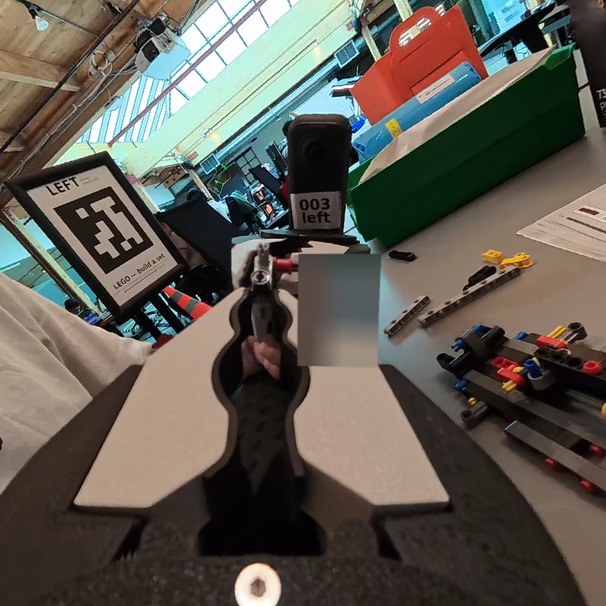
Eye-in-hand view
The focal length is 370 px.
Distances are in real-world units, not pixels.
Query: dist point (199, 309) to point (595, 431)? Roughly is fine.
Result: about 265 cm
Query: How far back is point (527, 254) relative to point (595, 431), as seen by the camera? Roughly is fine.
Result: about 16 cm
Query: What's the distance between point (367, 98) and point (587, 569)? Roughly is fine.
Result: about 166 cm
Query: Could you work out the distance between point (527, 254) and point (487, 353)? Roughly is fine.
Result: about 13 cm
